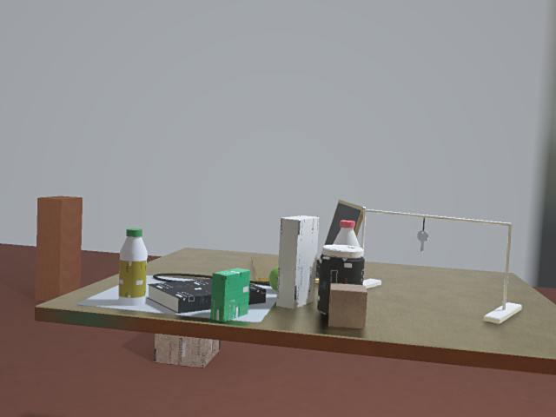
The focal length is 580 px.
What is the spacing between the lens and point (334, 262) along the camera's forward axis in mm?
1064

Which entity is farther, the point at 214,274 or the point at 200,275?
the point at 200,275

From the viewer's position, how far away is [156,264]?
152.5 cm

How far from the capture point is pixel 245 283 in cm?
104.3

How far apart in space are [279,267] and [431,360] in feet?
1.12

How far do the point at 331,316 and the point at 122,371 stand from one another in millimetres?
1945

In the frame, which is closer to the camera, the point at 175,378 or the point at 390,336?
the point at 390,336

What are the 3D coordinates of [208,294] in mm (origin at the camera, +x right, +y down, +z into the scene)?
(-130, 161, 1080)

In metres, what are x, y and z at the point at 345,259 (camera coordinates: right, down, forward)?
(0.124, 0.094, 1.063)

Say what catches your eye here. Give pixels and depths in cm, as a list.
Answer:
- book (194, 294): 106.7 cm
- bottle (132, 269): 107.0 cm
- box (229, 294): 100.5 cm

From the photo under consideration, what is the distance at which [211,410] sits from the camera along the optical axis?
2303 millimetres

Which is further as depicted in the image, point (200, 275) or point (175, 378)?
point (175, 378)

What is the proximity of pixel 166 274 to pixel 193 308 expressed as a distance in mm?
338

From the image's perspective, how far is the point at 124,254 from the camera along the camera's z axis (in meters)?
1.07

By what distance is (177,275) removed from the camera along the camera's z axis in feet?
4.52

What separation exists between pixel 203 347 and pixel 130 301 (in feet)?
5.77

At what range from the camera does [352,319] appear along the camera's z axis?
100.4 centimetres

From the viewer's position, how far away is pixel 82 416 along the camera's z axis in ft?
7.18
